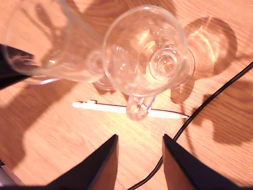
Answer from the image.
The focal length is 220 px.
the surface at 242,31 depth from viewpoint:
23.1 cm
viewer distance to the pen @ 114,108:
28.1 cm
the surface at 111,152 camera depth:
10.8 cm
viewer distance to the surface at 239,6:
23.1 cm
straight-line distance the pen @ 114,108 to the surface at 189,61:
10.8 cm
the surface at 142,147 depth estimate:
27.5 cm
the surface at 213,146 camera depth:
24.5 cm
